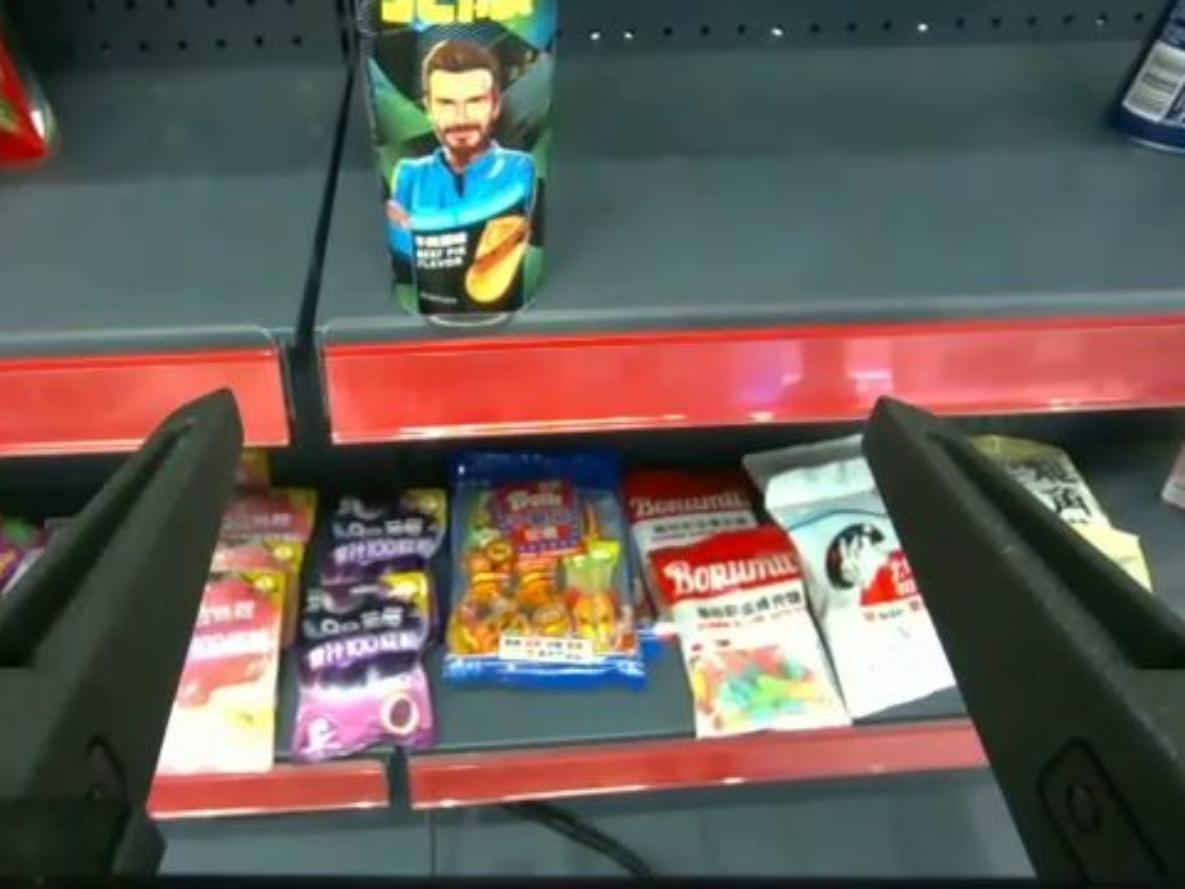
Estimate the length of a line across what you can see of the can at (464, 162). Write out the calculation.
Real size ~ 6.0 cm
Endpoints: (378, 162), (546, 162)
Size in pixels = 546 - 378 = 168 px
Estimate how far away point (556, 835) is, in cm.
97.7
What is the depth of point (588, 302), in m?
0.336
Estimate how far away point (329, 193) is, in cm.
42.4
